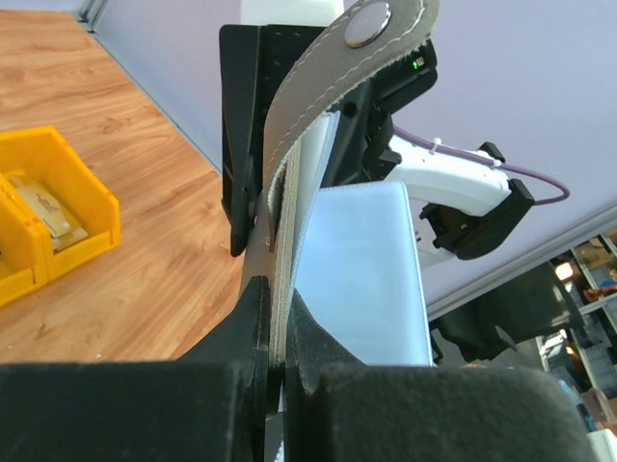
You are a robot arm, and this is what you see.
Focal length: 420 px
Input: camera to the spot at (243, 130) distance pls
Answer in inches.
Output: Roughly 8.1 in.
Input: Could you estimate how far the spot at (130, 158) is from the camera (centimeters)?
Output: The depth is 72.8 cm.
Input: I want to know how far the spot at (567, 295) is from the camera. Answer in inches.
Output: That's 100.5 in.
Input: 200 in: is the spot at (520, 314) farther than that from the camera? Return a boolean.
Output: false
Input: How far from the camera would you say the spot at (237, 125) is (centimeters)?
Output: Its depth is about 20.6 cm.
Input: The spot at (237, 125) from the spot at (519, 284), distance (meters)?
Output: Somewhere around 2.770 m.
